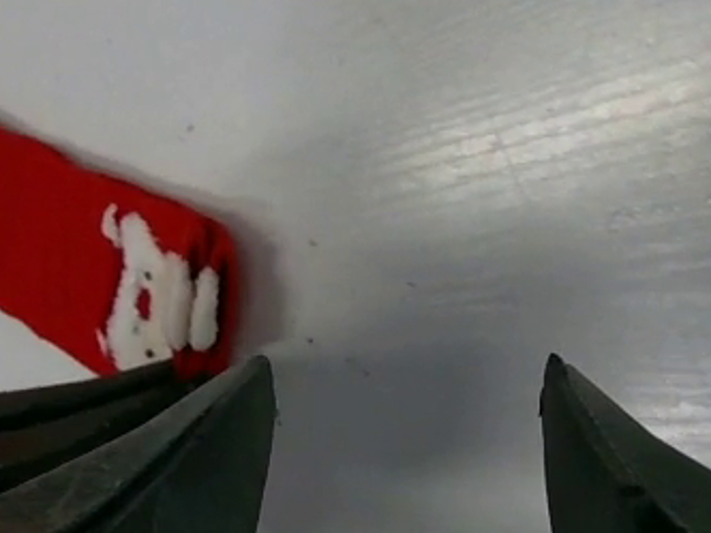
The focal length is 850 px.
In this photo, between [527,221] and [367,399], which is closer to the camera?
[527,221]

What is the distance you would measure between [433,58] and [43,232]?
0.660 ft

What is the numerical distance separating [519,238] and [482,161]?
0.02 m

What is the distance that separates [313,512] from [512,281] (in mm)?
115

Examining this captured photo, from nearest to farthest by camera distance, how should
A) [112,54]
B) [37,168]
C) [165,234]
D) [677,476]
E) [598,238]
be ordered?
[677,476] → [598,238] → [165,234] → [112,54] → [37,168]

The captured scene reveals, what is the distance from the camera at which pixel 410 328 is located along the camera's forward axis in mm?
245

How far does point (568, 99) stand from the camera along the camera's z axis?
0.662 ft

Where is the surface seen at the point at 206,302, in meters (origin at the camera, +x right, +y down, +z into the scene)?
(-0.049, 0.012, 0.288)

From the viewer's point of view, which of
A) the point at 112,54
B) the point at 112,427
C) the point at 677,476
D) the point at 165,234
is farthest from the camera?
the point at 112,54

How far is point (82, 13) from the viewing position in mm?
330

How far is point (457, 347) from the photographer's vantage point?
0.770ft

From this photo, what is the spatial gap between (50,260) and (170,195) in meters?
0.08

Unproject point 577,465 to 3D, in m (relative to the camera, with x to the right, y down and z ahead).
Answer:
(0.029, 0.026, 0.108)

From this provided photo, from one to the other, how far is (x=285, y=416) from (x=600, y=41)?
0.525 feet

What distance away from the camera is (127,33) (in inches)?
12.33

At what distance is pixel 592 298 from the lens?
0.20 metres

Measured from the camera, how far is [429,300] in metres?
0.24

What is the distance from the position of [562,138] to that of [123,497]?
0.488 feet

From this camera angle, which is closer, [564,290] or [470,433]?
[564,290]

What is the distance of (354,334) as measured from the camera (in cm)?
26.0

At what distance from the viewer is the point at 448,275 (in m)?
0.23

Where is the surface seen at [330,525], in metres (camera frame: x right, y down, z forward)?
(-0.008, 0.086, 0.279)
